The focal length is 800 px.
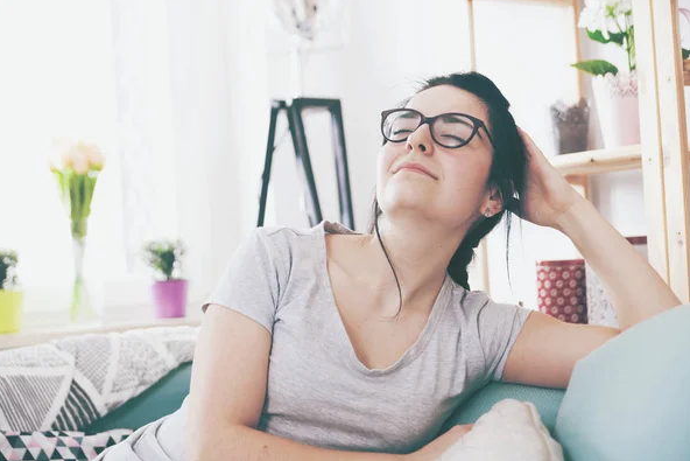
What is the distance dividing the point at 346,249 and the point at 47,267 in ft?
5.94

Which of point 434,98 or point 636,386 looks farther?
point 434,98

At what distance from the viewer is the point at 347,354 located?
1199 mm

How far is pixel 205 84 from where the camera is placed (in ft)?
10.4

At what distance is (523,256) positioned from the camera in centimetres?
248

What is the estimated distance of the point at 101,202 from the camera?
299 centimetres

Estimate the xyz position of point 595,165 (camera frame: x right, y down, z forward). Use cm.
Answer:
(58, -15, 185)

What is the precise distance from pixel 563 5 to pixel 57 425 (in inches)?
68.6

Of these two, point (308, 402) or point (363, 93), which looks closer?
point (308, 402)

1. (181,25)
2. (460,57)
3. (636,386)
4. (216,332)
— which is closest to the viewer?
(636,386)

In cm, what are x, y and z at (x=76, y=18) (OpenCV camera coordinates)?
(-98, -77, 292)

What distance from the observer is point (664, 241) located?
5.28ft

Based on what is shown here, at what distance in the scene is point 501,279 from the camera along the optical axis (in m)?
2.55

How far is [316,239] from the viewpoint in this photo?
1.33 meters

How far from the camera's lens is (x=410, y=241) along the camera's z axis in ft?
4.18

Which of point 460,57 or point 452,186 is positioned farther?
point 460,57

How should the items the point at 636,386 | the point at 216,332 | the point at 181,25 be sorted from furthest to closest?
the point at 181,25 > the point at 216,332 > the point at 636,386

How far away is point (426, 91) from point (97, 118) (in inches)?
77.3

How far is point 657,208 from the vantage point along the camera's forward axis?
1.61m

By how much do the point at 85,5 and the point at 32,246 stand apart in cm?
90

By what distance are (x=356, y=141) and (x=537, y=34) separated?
36.3 inches

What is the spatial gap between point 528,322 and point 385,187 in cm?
33

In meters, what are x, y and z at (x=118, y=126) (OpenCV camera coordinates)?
(-0.85, -0.39, 3.00)
